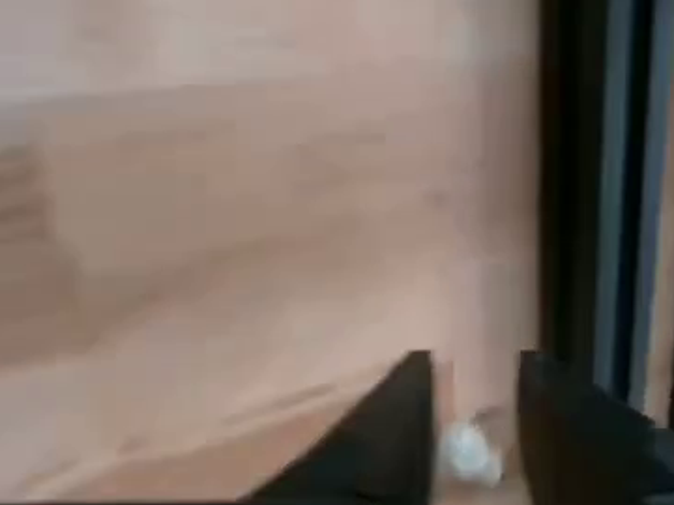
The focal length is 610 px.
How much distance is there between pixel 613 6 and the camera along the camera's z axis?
114 mm

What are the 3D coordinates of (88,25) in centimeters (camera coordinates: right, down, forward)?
(-3.7, -3.4, 9.8)

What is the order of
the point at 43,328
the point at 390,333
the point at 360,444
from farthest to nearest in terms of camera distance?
the point at 390,333, the point at 43,328, the point at 360,444

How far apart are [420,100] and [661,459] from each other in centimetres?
8.3

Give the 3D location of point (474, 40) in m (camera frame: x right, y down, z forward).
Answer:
(0.028, -0.043, 0.122)

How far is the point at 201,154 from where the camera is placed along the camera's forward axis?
109 mm

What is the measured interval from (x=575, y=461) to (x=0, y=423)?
3.68 inches

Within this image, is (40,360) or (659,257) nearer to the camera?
(40,360)

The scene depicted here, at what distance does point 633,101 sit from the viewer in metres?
0.123

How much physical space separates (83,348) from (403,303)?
0.204ft

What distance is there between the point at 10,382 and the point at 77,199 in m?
0.033

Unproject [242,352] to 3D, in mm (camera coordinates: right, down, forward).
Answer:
(-18, 20, 122)

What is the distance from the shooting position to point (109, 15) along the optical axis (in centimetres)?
9.9

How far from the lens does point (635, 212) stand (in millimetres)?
130

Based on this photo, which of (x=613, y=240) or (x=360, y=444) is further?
(x=613, y=240)

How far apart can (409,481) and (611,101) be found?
0.088 m

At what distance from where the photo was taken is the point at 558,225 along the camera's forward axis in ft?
0.453

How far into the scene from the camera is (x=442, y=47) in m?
0.120

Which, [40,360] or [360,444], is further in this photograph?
[40,360]

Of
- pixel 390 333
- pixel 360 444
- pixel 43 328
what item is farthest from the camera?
pixel 390 333

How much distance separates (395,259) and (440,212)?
0.047 feet

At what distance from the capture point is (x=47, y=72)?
0.098 metres

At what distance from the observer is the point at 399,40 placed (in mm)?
116
